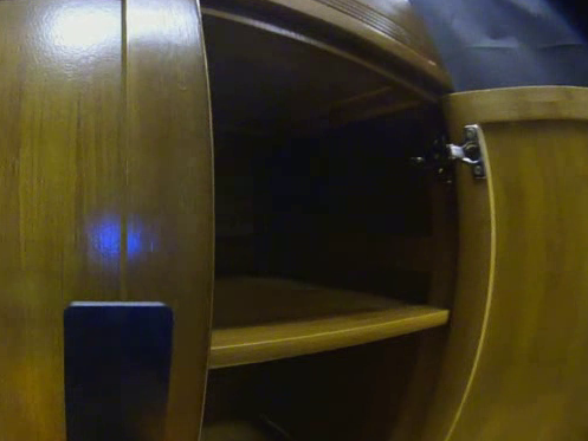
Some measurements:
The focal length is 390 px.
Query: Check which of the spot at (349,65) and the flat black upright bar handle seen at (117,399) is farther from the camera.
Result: The spot at (349,65).
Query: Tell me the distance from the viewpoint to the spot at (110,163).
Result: Around 126 millimetres.
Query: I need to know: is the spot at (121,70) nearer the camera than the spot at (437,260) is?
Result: Yes.
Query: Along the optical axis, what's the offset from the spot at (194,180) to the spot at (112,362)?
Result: Around -51 millimetres.
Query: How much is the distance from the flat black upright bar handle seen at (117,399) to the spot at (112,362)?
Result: Around 14 millimetres.
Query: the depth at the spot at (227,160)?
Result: Around 567 millimetres.
